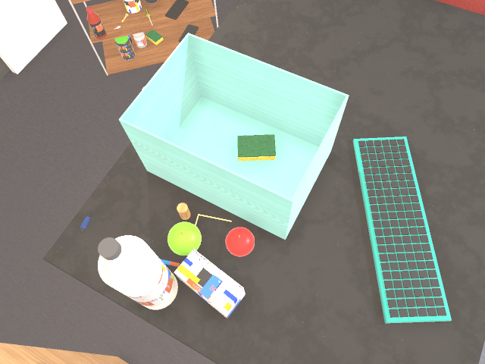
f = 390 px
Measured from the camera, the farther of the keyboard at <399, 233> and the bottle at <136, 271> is the keyboard.
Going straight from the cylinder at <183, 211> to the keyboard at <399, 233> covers 47.9 centimeters.
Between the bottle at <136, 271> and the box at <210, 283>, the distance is 20.2 centimeters.
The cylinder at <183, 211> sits 87.8 centimeters from the camera.
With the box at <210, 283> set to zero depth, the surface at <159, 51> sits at 157.9 centimeters.
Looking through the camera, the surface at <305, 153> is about 98.1 centimeters away.
